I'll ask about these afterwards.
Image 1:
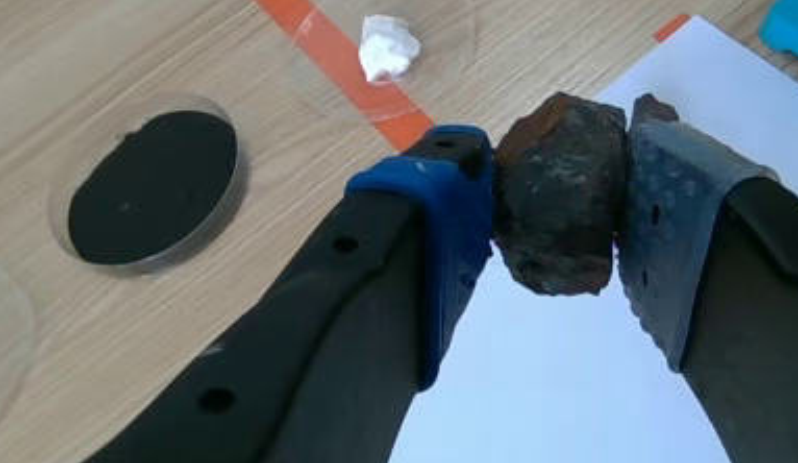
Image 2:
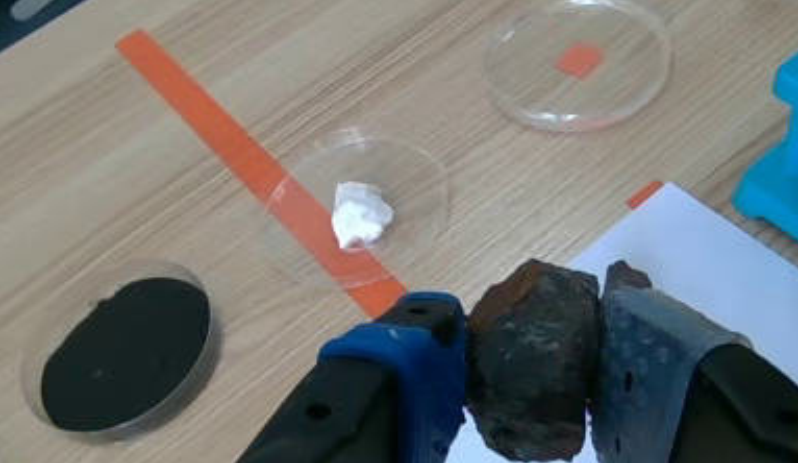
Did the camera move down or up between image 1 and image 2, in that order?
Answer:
up
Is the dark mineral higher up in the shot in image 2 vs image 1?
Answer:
no
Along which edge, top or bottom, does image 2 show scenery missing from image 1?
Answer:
top
